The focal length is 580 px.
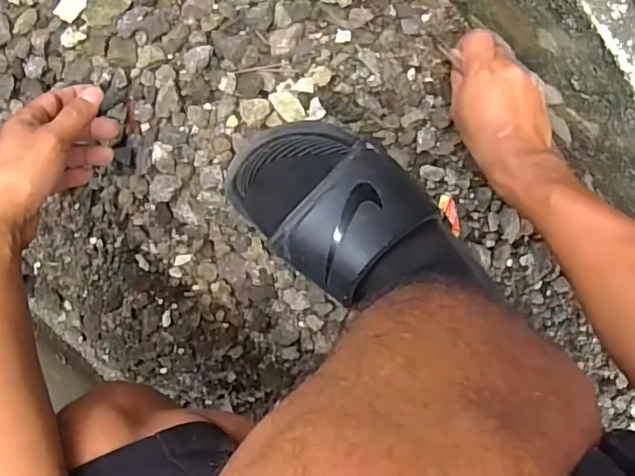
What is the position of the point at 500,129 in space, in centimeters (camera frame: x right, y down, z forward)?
(13.4, -8.4, 40.9)

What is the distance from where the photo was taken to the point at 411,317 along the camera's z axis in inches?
7.37

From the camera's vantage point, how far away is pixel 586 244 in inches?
13.68

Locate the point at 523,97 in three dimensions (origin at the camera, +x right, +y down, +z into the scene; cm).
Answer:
(15.1, -11.1, 40.4)

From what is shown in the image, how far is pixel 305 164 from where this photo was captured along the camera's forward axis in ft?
1.487

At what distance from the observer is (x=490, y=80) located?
40.2 centimetres

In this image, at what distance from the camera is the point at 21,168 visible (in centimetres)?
32.0

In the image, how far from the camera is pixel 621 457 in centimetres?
15.7

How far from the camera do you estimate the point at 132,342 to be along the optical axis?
0.523m

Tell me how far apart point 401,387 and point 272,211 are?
32.4cm

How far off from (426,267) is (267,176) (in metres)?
0.150

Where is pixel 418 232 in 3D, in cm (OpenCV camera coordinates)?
(8.2, -0.5, 46.5)

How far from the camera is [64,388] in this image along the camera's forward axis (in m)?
0.459

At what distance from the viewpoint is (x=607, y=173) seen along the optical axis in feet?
1.400
